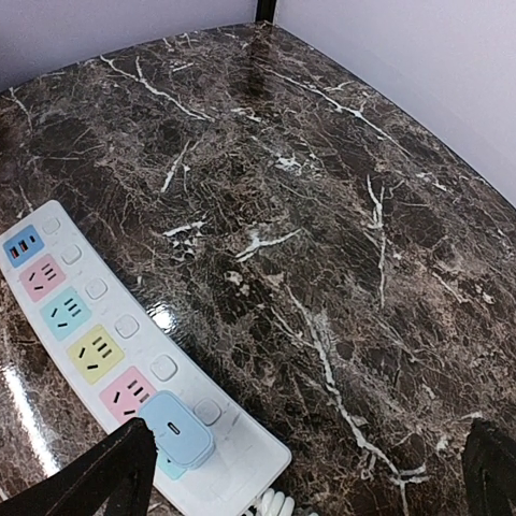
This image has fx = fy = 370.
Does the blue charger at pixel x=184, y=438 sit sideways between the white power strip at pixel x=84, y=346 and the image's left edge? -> No
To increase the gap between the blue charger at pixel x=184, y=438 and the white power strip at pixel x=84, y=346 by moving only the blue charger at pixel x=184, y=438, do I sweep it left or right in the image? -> Right
